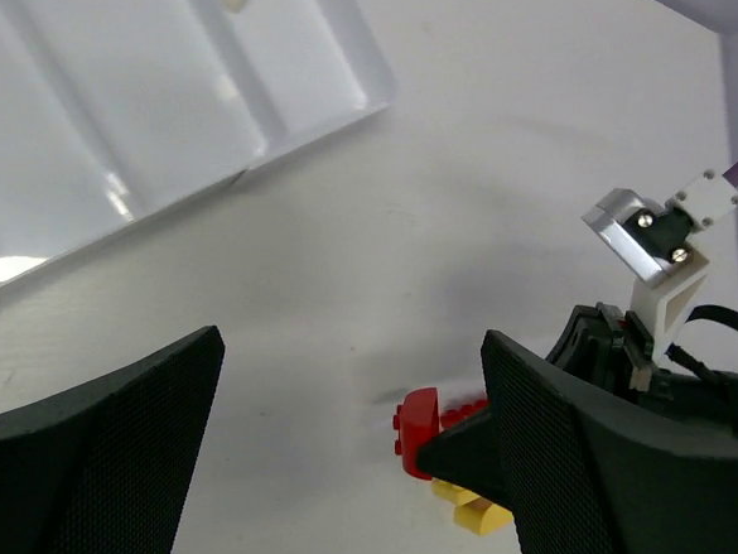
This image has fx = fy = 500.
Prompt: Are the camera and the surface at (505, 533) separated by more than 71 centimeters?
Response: no

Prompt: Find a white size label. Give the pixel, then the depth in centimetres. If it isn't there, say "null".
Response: null

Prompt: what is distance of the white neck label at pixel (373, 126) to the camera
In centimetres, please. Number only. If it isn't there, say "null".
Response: null

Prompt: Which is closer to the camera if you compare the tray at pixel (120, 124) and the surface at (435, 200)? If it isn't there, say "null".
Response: tray at pixel (120, 124)

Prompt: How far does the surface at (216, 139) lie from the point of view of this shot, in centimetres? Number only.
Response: 32.0

